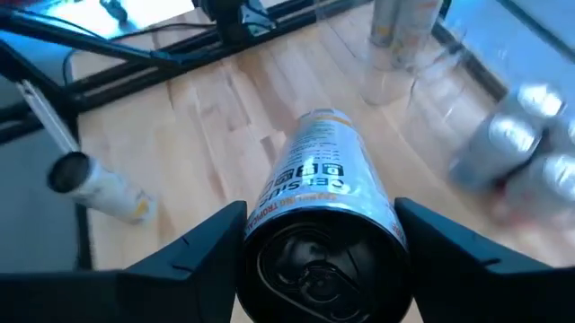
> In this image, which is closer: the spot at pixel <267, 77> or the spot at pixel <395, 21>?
the spot at pixel <395, 21>
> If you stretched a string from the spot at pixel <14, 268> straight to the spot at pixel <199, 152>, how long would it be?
13.2 inches
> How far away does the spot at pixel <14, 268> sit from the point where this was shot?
18.1 inches
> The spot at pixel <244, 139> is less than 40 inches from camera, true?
yes
